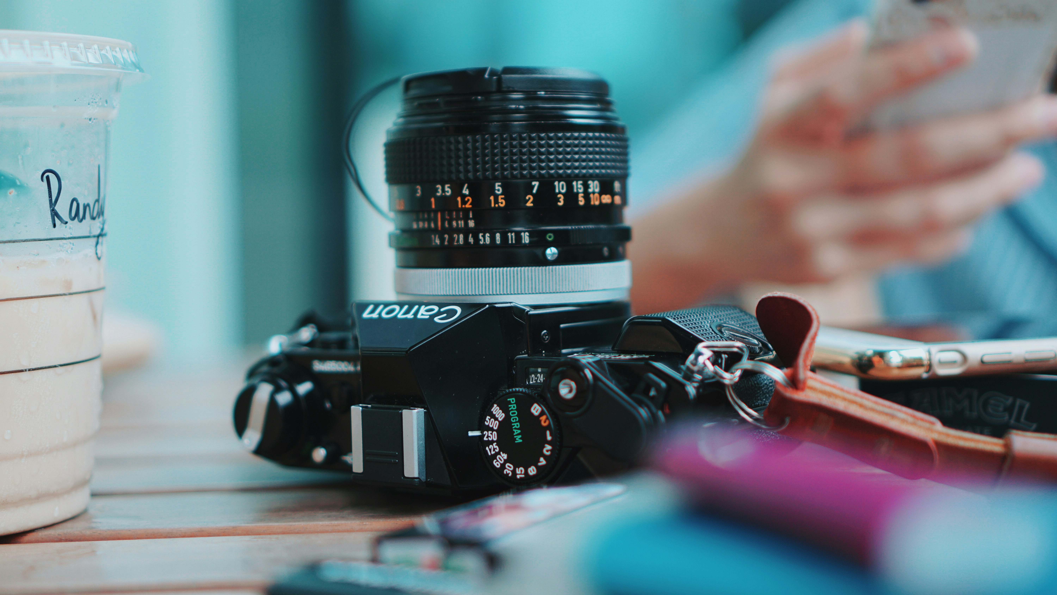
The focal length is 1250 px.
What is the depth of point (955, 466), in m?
0.278
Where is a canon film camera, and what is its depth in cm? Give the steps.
Pixel: (493, 309)
Edge pixels: (361, 482), (624, 127)
Apparent size = √((624 − 361)² + (482 − 127)²) = 442 px
True size ≈ 11.5 cm
Distance = focal length × true size ÷ apparent size = 1250 × 11.5 ÷ 442 = 32.5 cm
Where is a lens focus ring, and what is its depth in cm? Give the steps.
Pixel: (506, 158)
Edge pixels: (386, 160), (627, 153)
Apparent size = √((627 − 386)² + (160 − 153)²) = 241 px
True size ≈ 6.3 cm
Distance = focal length × true size ÷ apparent size = 1250 × 6.3 ÷ 241 = 32.7 cm
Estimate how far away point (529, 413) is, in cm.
30.1
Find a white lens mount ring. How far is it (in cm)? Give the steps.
Pixel: (518, 283)
Edge pixels: (395, 285), (630, 281)
Apparent size = √((630 − 395)² + (285 − 281)²) = 235 px
True size ≈ 6.3 cm
Distance = focal length × true size ÷ apparent size = 1250 × 6.3 ÷ 235 = 33.5 cm
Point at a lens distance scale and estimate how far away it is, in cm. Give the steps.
Pixel: (507, 193)
Edge pixels: (389, 198), (626, 193)
Apparent size = √((626 − 389)² + (198 − 193)²) = 237 px
True size ≈ 6.3 cm
Distance = focal length × true size ÷ apparent size = 1250 × 6.3 ÷ 237 = 33.2 cm
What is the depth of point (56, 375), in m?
0.310
